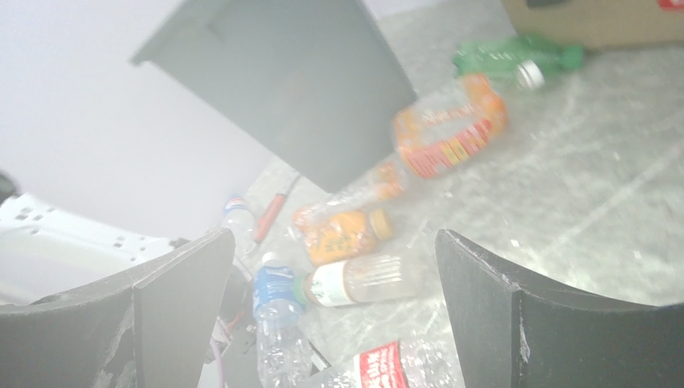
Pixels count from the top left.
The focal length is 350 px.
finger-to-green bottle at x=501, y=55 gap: 427 mm
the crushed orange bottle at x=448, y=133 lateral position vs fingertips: 131 mm right
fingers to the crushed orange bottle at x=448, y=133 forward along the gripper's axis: 261 mm
